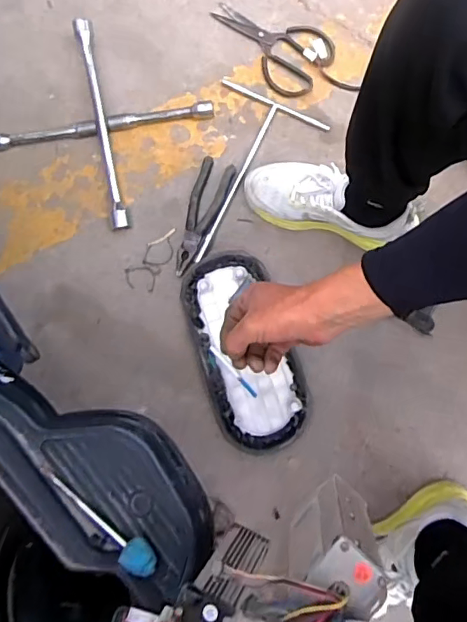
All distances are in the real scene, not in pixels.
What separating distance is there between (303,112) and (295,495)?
59.2 cm

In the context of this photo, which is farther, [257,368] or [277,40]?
[277,40]

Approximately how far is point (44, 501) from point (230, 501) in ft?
1.140

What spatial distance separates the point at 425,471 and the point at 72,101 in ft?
2.538

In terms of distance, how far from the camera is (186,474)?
0.486 metres

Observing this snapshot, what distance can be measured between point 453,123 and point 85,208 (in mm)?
611

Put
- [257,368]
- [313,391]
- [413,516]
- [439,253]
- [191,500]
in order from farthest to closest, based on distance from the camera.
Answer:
[313,391] → [413,516] → [257,368] → [191,500] → [439,253]

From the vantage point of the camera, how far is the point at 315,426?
750mm

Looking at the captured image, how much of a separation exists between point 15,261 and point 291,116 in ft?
1.568

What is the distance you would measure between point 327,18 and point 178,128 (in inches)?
12.58

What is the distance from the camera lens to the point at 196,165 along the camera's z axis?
0.800m

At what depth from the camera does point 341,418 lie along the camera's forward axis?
29.72 inches

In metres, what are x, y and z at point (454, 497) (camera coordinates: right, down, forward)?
(0.301, 0.247, 0.693)

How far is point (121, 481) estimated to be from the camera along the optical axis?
48.0 centimetres

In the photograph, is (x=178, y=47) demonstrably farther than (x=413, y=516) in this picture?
Yes

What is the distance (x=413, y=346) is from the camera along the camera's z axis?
2.503ft

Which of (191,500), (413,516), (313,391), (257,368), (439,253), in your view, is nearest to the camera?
(439,253)

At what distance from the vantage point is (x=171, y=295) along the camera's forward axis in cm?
80.3

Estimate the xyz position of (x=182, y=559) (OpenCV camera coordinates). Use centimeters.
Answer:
(-3.4, 19.4, 45.8)

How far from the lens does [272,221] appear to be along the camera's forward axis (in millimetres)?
787

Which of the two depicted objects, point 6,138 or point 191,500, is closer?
point 191,500

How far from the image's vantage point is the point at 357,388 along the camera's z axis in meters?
0.762

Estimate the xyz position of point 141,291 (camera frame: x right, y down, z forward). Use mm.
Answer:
(-134, -35, 810)
